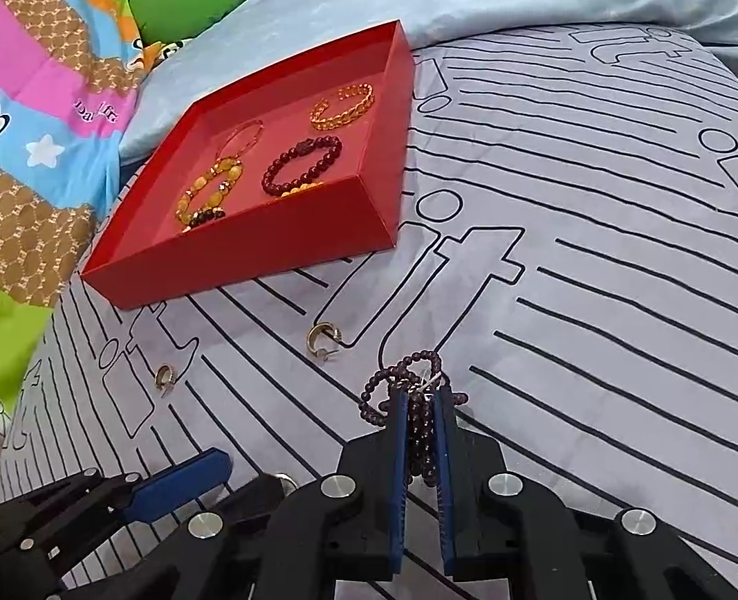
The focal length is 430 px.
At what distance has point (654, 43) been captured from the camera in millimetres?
261

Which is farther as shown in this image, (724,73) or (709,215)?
(724,73)

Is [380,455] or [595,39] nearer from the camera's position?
[380,455]

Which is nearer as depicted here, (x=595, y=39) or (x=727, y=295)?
(x=727, y=295)

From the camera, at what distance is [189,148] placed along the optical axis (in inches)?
15.77

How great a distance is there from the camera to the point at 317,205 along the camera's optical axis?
0.20 m

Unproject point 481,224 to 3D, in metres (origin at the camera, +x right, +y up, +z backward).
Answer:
(0.057, 0.039, -0.211)

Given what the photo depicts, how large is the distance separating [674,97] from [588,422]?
0.757ft

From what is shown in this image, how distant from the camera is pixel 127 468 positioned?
218mm

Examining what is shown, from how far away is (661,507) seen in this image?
0.355 feet

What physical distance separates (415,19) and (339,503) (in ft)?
1.38

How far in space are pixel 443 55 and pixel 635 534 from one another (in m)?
0.40

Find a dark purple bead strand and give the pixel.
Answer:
(402, 379)

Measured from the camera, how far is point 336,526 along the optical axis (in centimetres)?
7.2

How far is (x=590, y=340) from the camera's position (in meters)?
0.15

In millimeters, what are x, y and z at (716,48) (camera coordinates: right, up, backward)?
(335, 255, -265)

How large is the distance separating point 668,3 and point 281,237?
41.0cm

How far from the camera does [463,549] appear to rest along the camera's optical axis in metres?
0.06
